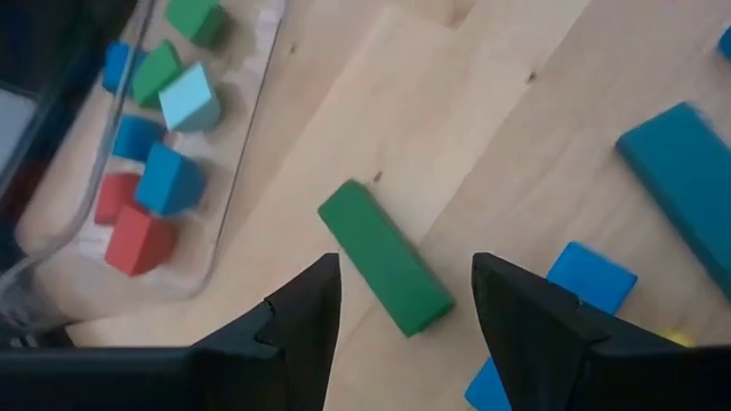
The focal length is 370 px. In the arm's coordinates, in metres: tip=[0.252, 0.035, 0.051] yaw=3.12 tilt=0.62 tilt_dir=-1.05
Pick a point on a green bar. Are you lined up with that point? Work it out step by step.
Green bar: at (383, 257)
Spot straight below the gripper: (439, 274)
Offset right in the image: about -0.024 m
Offset up in the image: about 0.008 m
Image right, in the arm's axes = (cos(yaw), sin(yaw)) = (cos(3.12), sin(3.12)) = (-1.000, 0.022)
Image up, in the arm's axes = (-sin(yaw), cos(yaw)) = (-0.022, -1.000)
Move = offset right * image right + offset up * image up = -0.024 * (-1.000, 0.022) + 0.008 * (-0.022, -1.000) = (0.024, -0.009) m
Target = tip + move = (0.252, 0.035) + (0.024, -0.009) = (0.276, 0.026) m
Length of the move = sqrt(0.024^2 + (-0.009)^2) = 0.026 m
Lined up (within 0.02 m)? 0.026 >= 0.02, so no
